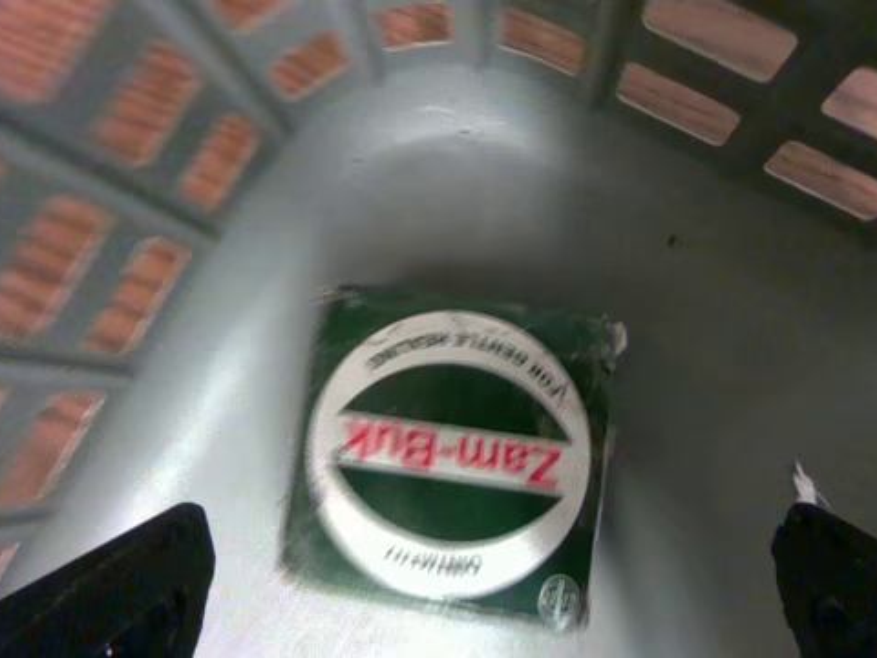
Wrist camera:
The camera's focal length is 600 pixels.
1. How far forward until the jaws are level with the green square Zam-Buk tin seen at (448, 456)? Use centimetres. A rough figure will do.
2 centimetres
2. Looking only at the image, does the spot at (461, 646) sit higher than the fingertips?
No
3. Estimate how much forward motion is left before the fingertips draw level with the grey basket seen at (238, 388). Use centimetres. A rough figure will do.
5 centimetres
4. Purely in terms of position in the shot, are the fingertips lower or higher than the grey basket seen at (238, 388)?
Lower
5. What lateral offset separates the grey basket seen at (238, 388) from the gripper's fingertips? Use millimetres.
Left: 57 millimetres
